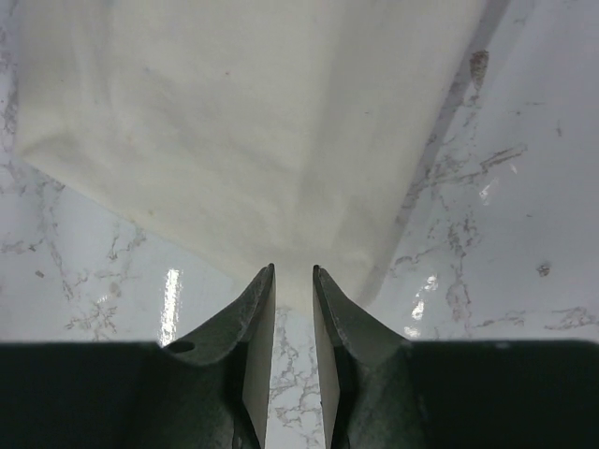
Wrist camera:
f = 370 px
Give the depth of point 220,433 relative to the camera. Give it in mm. Roughly is fine. 66 millimetres
Estimate how far point 442,267 lies from point 350,210 in the physical scene. Give it in mm. Roughly is fine. 55 millimetres
Could you estimate how much farther point 350,210 is from the camera than point 462,171 (mm)? Roughly is fine. 31 millimetres
Give me the depth of point 245,279. Give it in mm. Roughly is fine. 238 millimetres
Please determine how far apart point 220,433 and point 571,218 are. Give it in mm. Roughly is fine. 165 millimetres
